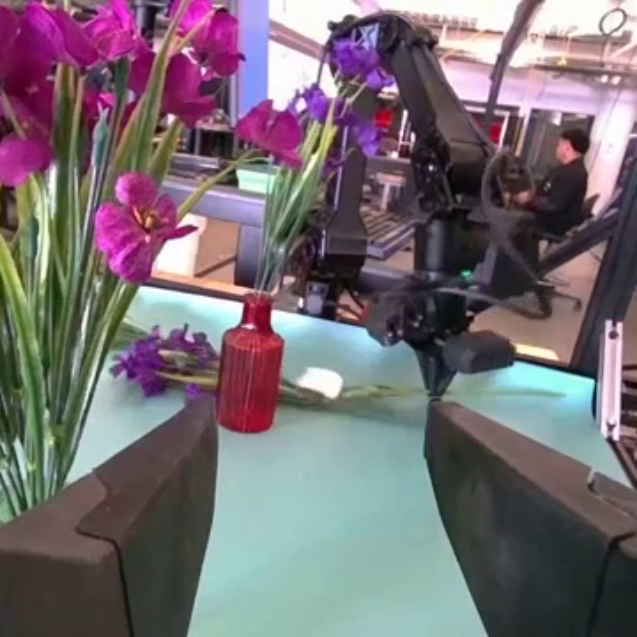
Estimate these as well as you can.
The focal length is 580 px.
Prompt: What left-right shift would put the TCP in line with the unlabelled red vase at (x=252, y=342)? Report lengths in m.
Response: left: 0.032

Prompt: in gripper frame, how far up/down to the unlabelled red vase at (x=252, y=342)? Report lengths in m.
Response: down: 0.138

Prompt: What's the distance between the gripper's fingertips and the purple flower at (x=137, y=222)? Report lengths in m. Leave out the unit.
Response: 0.113

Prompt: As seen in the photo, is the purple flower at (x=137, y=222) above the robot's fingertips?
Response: yes

